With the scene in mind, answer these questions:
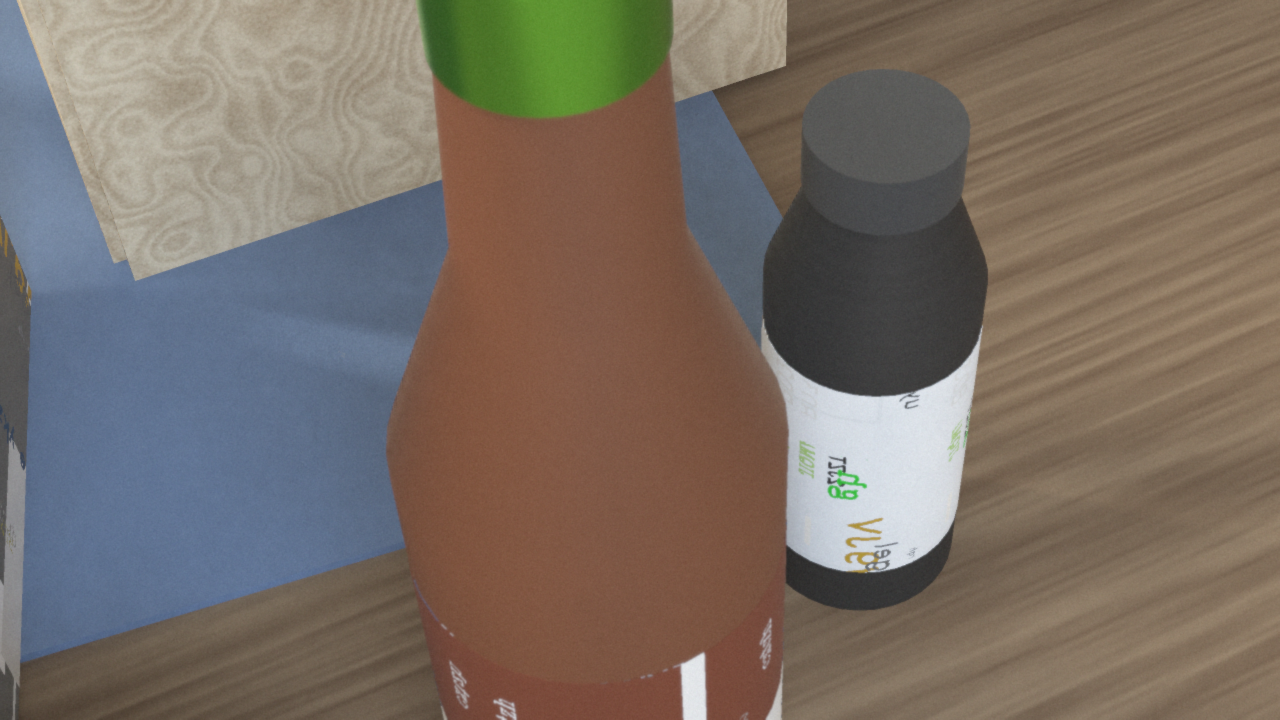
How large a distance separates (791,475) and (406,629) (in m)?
0.09

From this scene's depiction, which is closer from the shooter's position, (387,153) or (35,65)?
(387,153)

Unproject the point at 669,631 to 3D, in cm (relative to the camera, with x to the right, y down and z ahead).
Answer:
(0.4, 3.9, 28.4)

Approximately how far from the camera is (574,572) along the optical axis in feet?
0.89

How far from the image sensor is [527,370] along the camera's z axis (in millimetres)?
256

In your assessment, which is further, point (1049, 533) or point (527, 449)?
point (1049, 533)

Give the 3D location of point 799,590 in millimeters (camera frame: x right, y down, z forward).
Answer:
(35, 51, 435)

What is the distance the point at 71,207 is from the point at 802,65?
0.666 ft

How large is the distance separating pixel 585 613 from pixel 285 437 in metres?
0.21

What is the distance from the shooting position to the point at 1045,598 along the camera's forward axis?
1.420 feet

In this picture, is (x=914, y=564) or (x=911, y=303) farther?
(x=914, y=564)

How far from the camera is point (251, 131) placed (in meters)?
0.48

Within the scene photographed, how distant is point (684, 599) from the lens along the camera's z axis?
280mm

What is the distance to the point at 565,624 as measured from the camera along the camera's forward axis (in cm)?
27.9

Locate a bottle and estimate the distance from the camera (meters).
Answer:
(875,337), 0.365 meters

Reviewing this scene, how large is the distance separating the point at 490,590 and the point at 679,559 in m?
0.03

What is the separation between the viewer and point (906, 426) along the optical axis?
384mm

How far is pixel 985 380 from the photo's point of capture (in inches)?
18.65
